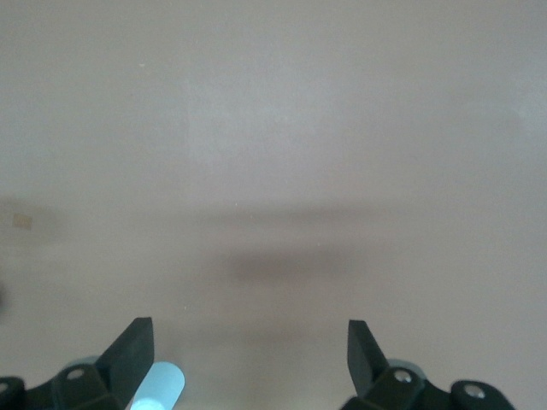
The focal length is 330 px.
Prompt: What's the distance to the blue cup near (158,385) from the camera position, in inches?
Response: Approx. 21.1 inches

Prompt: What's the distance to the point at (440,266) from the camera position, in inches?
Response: Approx. 22.7 inches

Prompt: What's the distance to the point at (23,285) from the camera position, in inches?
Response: Approx. 22.0 inches

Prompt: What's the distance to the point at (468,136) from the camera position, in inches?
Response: Approx. 21.4 inches

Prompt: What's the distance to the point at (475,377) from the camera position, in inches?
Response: Approx. 24.0 inches

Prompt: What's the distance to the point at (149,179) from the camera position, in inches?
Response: Approx. 21.2 inches

